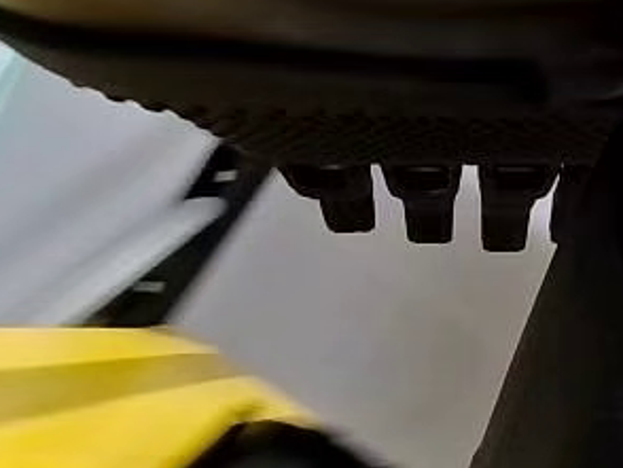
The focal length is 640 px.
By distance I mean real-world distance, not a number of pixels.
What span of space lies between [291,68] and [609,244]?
33 mm

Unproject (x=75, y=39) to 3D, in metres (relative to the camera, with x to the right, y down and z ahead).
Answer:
(-0.020, -0.017, 0.066)

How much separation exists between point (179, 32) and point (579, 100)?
0.117 feet

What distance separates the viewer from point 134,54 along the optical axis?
6.6 centimetres

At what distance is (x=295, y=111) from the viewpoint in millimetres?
71

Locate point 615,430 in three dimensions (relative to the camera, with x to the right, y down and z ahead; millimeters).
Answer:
(28, 18, 54)

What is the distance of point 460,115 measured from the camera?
2.59 inches

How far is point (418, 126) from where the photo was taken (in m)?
0.072

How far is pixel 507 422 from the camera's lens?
0.070m

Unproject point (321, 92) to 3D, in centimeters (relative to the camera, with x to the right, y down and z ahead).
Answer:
(0.1, -1.3, 6.5)

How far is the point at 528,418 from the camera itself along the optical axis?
6.4 cm

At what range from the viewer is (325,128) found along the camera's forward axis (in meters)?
0.080

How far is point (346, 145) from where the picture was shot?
88 millimetres

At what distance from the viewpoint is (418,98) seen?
0.063 meters
